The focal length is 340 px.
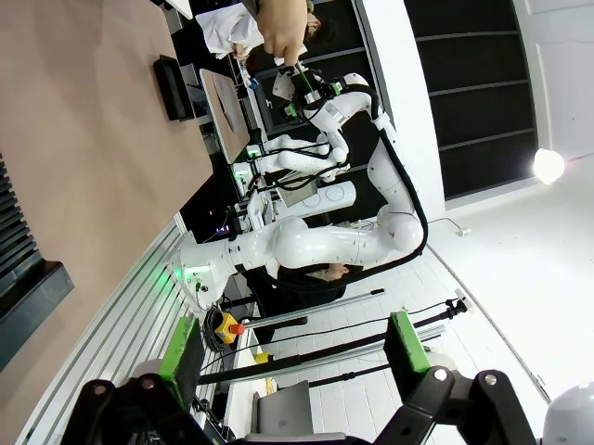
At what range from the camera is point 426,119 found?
4.417m

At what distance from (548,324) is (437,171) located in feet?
9.570

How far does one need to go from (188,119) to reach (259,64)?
13.345 feet

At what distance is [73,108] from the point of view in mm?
389

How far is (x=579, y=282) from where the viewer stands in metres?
2.651

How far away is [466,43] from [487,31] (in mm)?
488

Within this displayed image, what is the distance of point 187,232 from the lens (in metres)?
1.025

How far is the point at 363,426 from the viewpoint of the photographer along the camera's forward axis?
88.37 inches

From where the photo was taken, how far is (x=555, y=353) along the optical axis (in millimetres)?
2131

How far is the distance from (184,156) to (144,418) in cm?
81.6

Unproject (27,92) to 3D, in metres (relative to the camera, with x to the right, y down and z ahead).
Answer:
(-0.325, -0.164, 0.287)

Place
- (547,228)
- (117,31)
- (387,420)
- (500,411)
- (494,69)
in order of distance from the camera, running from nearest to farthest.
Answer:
(500,411), (117,31), (387,420), (547,228), (494,69)

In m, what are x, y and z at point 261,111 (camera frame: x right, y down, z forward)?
(-0.492, -1.620, 4.491)

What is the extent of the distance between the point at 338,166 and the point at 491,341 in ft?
6.973

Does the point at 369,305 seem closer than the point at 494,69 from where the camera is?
Yes

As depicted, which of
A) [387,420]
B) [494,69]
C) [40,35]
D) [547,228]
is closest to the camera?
[40,35]

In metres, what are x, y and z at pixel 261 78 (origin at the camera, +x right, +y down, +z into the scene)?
(-0.504, -2.138, 4.475)

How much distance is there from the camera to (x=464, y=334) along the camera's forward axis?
278.5cm

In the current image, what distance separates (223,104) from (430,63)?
3.670 metres

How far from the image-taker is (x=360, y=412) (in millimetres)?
2384

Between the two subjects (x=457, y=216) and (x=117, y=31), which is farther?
(x=457, y=216)

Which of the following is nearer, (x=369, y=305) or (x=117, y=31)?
(x=117, y=31)

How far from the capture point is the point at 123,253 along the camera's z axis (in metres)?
0.457
